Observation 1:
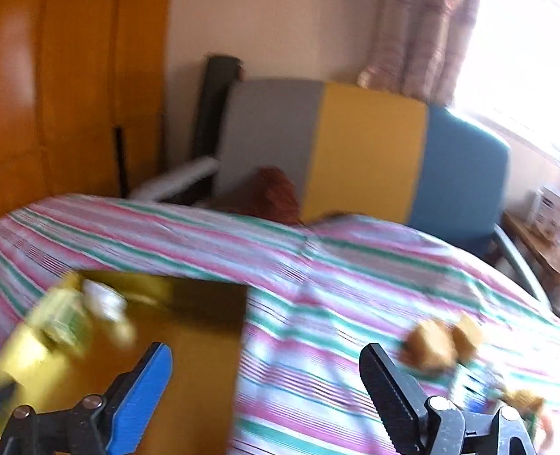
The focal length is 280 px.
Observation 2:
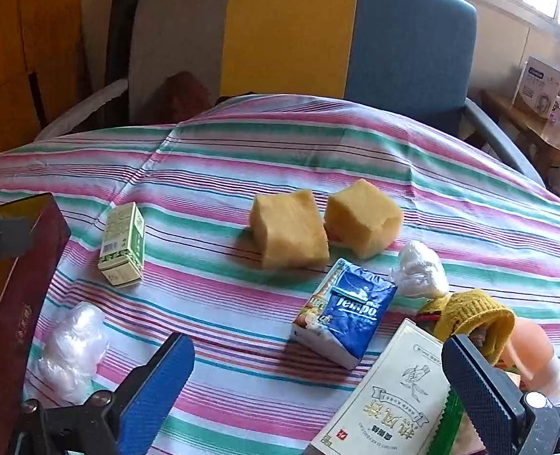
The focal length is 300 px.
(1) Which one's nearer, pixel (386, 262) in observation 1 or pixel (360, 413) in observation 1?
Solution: Pixel (360, 413) in observation 1
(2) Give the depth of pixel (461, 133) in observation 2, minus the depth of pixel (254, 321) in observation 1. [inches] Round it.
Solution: 17 in
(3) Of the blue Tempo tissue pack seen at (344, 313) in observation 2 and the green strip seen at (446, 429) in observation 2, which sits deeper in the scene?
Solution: The blue Tempo tissue pack
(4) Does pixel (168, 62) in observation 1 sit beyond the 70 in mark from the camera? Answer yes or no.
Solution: No
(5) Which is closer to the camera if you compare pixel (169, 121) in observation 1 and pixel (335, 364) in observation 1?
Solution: Pixel (335, 364) in observation 1
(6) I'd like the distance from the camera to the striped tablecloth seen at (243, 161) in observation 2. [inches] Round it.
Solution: 15 in
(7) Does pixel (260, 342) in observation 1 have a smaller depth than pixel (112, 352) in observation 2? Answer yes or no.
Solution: No
